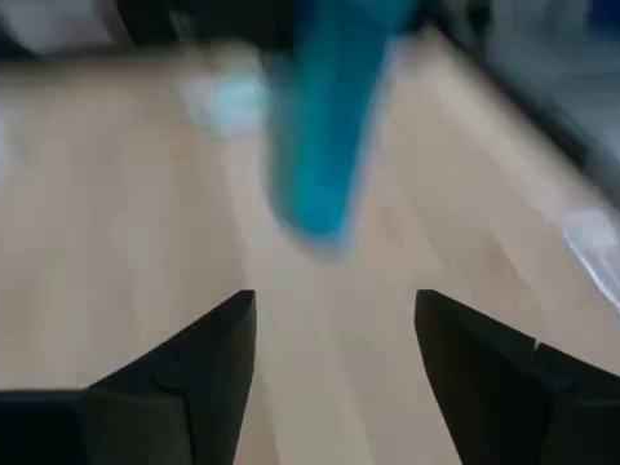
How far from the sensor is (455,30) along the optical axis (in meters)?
0.544

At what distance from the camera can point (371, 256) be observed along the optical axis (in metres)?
0.303

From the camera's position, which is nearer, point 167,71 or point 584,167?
point 584,167

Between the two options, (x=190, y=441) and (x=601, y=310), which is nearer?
(x=190, y=441)

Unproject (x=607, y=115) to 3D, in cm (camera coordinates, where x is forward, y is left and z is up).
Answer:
(201.3, -142.2, 55.9)

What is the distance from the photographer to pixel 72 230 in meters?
0.316

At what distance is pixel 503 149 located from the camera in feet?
1.289

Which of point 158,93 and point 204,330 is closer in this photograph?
point 204,330

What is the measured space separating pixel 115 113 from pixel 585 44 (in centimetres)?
300.1

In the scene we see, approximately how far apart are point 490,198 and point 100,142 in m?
0.361

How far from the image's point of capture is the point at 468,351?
7.9 centimetres

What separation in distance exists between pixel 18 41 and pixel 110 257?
336mm

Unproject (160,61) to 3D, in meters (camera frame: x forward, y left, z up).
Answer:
(0.511, 0.188, 0.215)

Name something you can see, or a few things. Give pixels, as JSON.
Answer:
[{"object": "blue bottle", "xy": [332, 123]}]

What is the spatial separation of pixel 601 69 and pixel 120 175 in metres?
2.797

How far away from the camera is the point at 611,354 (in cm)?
25.3

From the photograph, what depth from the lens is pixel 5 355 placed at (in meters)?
0.243

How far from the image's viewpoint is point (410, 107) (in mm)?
441
